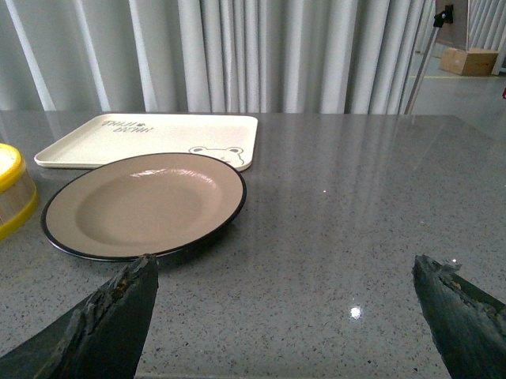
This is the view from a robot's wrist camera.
the plate at <134, 207> from gripper fingertips: 33 cm
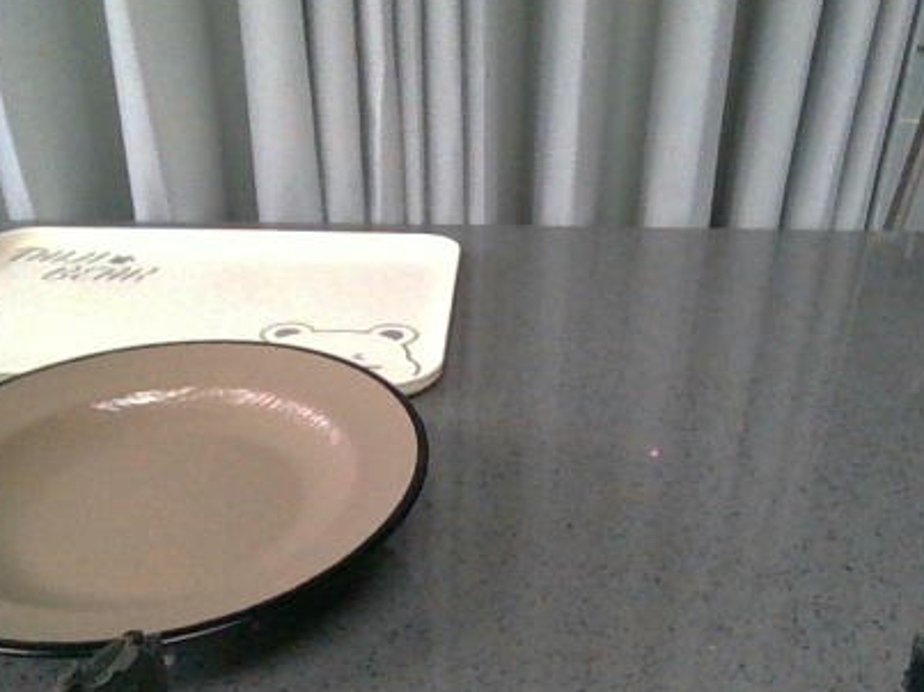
the plate at <170, 491> from gripper fingertips: 32 cm
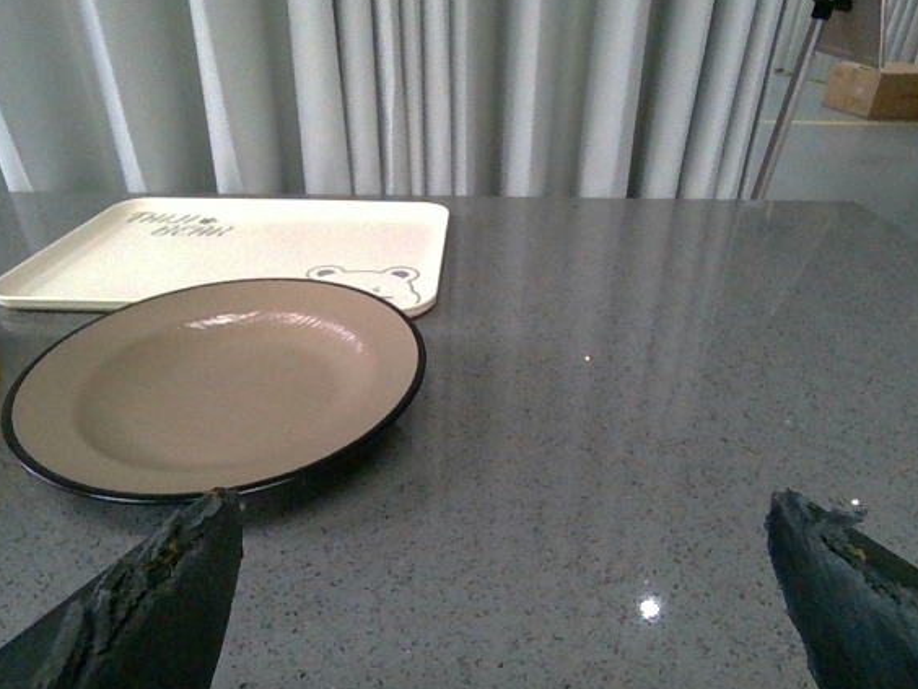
the plate at <201, 388> from gripper fingertips: 33 cm
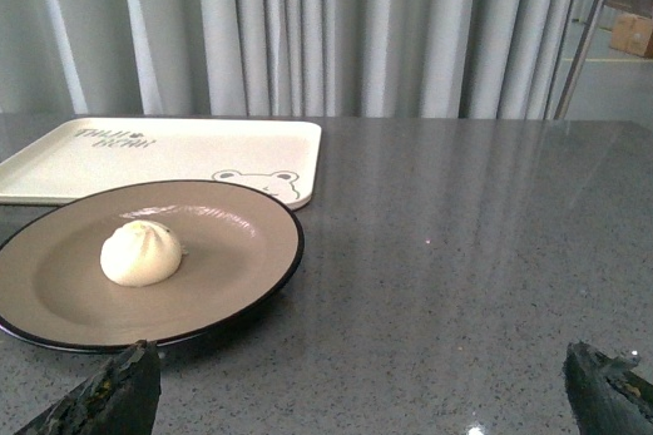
the plate at <48, 293> from gripper fingertips: 30 cm
